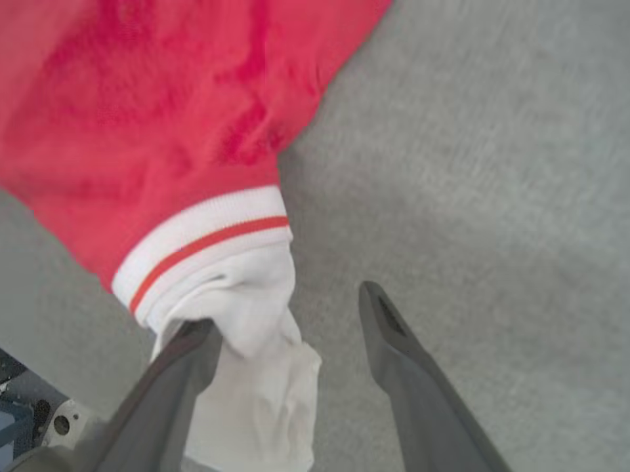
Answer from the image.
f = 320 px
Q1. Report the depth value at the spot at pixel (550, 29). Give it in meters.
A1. 0.14 m, roughly.

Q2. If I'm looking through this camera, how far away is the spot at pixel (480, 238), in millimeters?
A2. Close to 137 mm.

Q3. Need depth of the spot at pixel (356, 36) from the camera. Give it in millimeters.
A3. Estimated at 138 mm.

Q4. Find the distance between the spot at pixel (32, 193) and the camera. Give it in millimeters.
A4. I'd say 138 mm.

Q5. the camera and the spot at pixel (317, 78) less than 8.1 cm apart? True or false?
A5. False

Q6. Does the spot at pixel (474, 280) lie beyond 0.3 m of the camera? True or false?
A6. False

